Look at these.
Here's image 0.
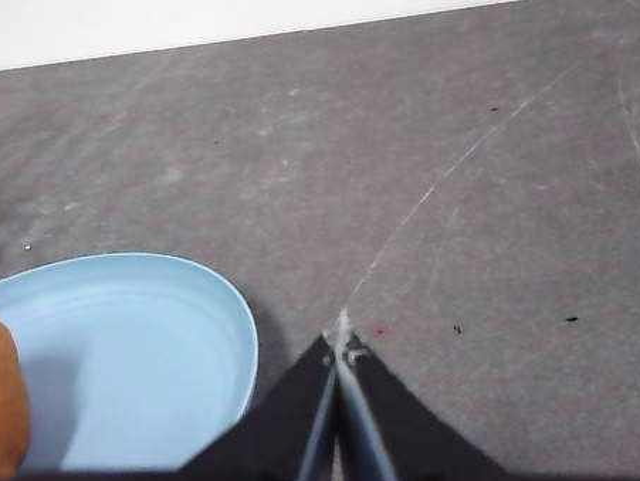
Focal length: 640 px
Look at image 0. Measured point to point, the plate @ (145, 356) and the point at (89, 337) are 3.8 cm apart.
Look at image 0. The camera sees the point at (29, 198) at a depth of 49.3 cm.
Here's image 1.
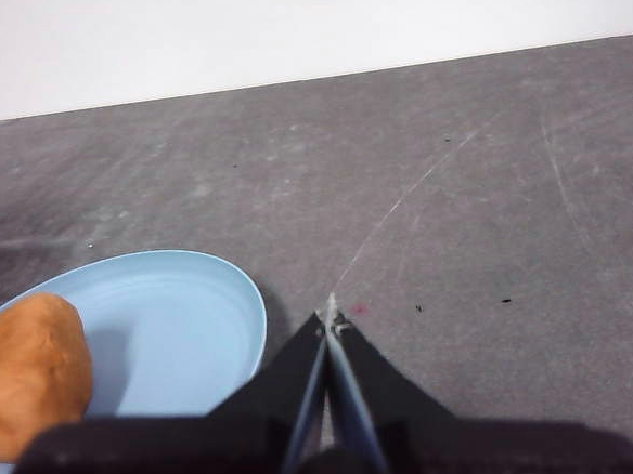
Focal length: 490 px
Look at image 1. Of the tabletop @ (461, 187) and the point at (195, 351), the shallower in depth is the point at (195, 351).
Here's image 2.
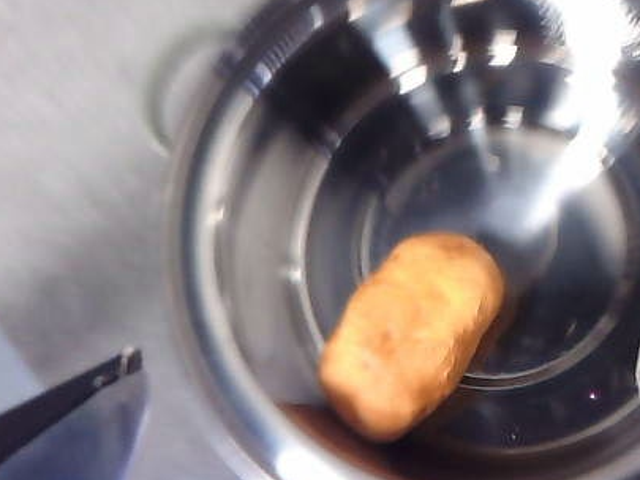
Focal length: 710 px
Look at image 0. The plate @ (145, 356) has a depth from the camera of 31.8 cm.
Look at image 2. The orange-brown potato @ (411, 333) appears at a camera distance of 27.7 cm.
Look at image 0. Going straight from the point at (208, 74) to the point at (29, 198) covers 25.0 cm.
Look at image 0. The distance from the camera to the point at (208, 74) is 67.2 cm.
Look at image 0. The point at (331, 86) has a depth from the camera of 59.0 cm.
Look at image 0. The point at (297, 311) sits 33.5 cm from the camera.
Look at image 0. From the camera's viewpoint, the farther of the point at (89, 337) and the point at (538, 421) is the point at (89, 337).
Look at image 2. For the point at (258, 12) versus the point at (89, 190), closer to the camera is the point at (258, 12).
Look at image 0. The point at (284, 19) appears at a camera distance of 74.5 cm.
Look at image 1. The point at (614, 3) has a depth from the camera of 65.5 cm.
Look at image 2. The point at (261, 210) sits 31.9 cm from the camera.
